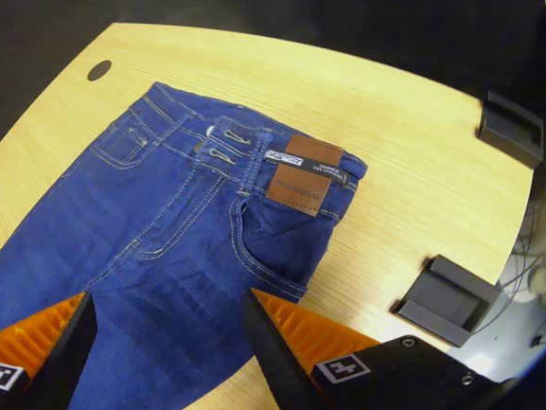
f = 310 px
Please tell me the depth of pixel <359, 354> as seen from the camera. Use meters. 0.089 meters
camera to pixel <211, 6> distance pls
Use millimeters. 499 millimeters
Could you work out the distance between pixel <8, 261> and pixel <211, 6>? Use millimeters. 648 millimeters
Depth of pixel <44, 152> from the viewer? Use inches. 12.7 inches
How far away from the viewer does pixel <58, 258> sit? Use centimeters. 24.0 centimeters
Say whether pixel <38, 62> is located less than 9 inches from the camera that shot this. nope
